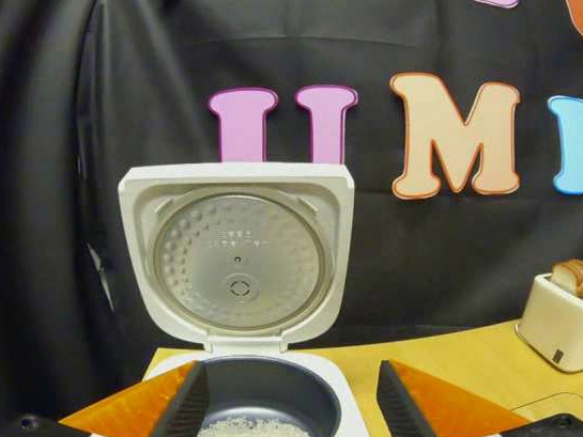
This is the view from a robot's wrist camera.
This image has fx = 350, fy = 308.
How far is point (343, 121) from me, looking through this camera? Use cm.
63.4 cm
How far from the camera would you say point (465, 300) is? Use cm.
71.7 cm
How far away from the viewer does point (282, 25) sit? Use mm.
600 mm
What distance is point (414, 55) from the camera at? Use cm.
59.3 cm
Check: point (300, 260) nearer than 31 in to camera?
yes
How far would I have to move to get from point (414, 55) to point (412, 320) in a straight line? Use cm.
66.8 cm
